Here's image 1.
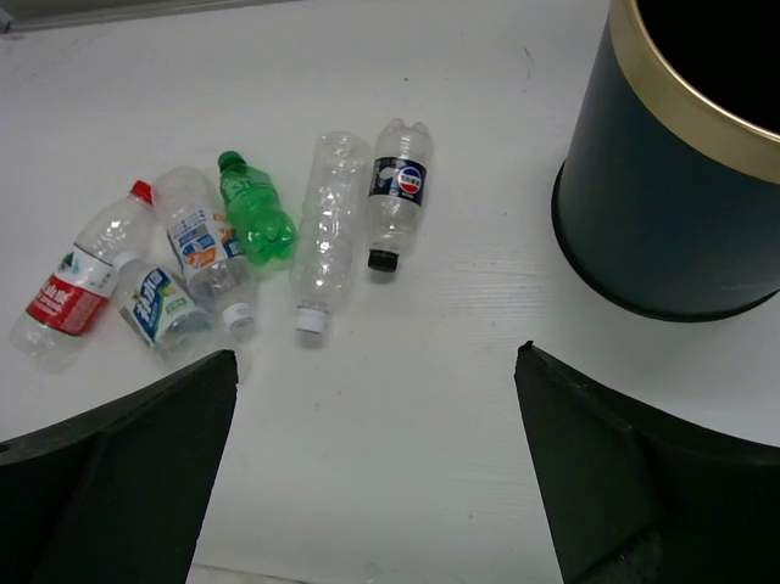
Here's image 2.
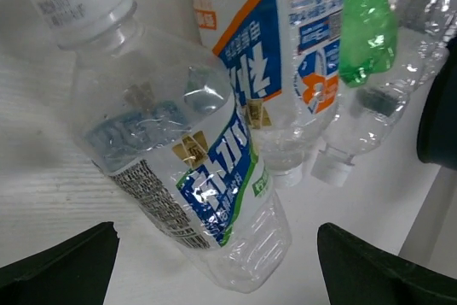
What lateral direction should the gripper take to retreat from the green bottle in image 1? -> Right.
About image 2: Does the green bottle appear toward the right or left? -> Right.
